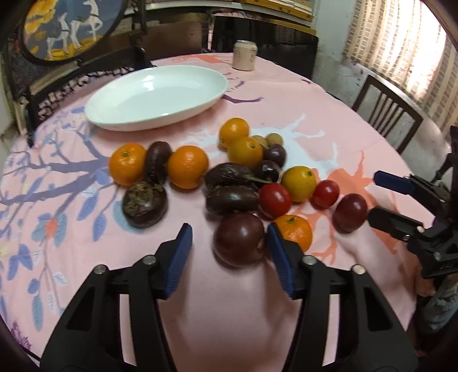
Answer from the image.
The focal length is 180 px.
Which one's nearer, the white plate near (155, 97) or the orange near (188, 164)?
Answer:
The orange is closer.
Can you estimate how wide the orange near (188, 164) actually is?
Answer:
Probably around 3.4 cm.
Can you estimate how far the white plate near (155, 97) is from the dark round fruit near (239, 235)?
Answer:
It comes to 29.0 cm.
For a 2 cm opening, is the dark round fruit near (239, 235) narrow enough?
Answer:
No
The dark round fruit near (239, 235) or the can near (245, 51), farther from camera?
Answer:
That's the can.
